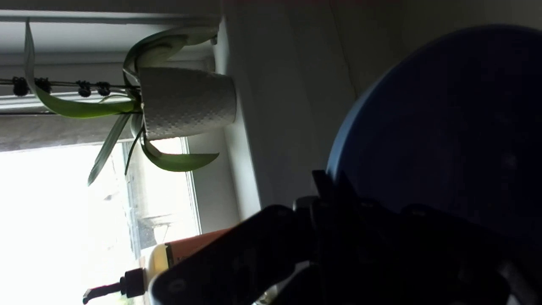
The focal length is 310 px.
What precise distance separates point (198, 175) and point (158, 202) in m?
0.094

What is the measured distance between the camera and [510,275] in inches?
3.73

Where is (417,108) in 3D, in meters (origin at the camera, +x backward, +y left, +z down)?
(-0.170, -0.079, -0.025)

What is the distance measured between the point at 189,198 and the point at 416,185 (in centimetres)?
33.4

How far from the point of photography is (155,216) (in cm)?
46.4

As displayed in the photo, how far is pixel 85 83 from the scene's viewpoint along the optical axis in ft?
1.067

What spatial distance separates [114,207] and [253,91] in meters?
0.276

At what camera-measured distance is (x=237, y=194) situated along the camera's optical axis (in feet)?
1.380

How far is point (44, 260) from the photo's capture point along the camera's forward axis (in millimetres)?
431

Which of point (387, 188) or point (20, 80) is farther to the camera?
point (20, 80)

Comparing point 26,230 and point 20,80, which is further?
point 26,230

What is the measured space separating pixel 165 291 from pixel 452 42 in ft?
0.508

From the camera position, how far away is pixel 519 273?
0.092 meters

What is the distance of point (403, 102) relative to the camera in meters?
0.166

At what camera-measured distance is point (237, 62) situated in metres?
0.372

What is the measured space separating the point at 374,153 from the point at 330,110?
0.238m

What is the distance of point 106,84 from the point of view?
33.3 cm

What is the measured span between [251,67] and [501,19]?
27.6 cm

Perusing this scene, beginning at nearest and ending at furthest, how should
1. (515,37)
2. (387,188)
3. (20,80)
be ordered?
1. (515,37)
2. (387,188)
3. (20,80)

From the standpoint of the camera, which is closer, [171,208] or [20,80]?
[20,80]

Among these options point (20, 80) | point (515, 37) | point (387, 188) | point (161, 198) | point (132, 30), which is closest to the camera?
point (515, 37)

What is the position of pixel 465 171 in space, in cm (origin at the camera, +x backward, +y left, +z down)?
(-18.4, -11.4, 1.0)

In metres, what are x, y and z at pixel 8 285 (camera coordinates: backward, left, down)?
(-0.412, 0.350, 0.173)
